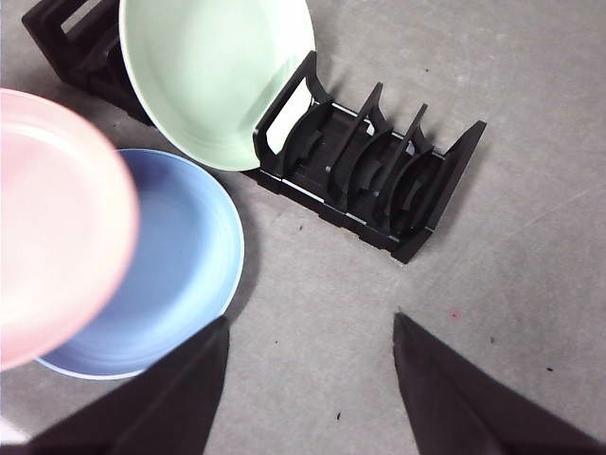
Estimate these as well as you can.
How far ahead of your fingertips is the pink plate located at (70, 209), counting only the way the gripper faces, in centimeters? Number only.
20.7

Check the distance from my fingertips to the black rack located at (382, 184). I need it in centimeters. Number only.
23.0

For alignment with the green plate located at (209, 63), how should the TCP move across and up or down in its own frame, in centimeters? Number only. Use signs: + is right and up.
-8.9, 6.9

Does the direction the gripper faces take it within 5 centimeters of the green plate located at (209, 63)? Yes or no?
no

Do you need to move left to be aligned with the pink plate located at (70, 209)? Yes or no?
yes

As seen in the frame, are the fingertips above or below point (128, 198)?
below

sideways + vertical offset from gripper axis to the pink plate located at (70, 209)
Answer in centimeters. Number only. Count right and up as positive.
-18.4, -3.4

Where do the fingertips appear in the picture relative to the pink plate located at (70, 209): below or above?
below

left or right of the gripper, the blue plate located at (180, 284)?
left

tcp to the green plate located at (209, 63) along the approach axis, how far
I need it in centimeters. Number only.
29.8

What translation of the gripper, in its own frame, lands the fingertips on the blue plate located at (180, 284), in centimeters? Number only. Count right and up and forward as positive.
-11.3, -10.8, 22.2

